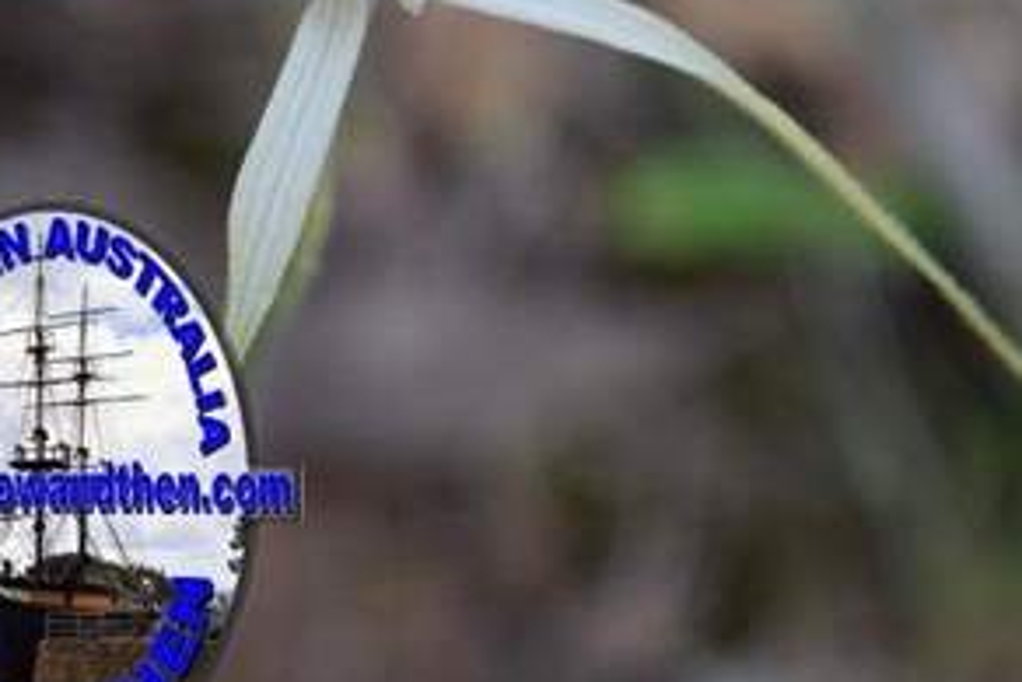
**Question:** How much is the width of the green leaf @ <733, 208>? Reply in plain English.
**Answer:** That'd be about 1.5cm.

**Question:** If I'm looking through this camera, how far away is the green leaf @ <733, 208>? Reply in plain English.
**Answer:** Somewhere near 47.0cm.

